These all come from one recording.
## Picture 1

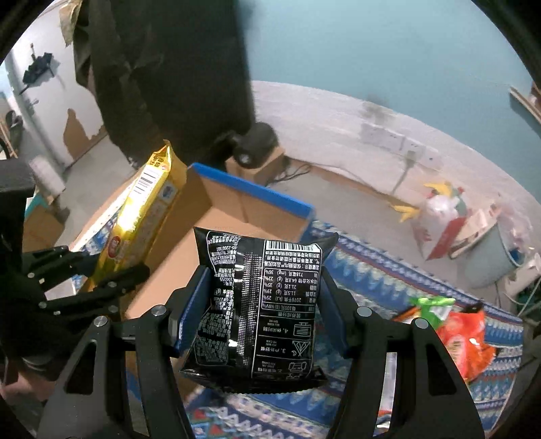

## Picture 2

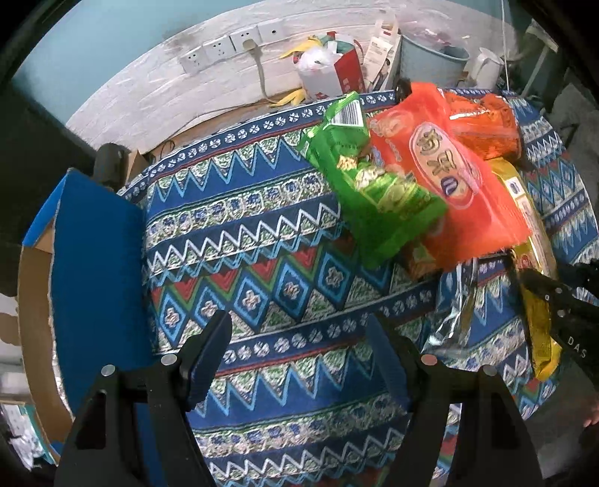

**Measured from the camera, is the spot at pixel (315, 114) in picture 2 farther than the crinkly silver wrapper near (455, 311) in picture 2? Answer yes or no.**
yes

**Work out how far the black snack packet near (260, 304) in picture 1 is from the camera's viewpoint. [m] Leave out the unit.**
0.096

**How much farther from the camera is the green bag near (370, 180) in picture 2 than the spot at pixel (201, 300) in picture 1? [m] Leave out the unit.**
0.045

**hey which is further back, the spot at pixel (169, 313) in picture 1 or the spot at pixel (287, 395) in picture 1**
spot at pixel (287, 395) in picture 1

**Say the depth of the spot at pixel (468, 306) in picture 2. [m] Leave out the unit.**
0.137

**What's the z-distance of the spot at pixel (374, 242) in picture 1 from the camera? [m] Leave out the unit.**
0.731

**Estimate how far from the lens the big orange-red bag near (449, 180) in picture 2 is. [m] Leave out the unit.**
0.127

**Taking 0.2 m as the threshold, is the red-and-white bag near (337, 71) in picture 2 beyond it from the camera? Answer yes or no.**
yes

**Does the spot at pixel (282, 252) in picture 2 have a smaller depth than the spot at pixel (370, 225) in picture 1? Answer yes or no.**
yes

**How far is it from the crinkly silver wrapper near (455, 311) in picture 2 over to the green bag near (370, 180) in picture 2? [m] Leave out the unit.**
0.115

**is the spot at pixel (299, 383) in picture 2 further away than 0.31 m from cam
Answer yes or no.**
no

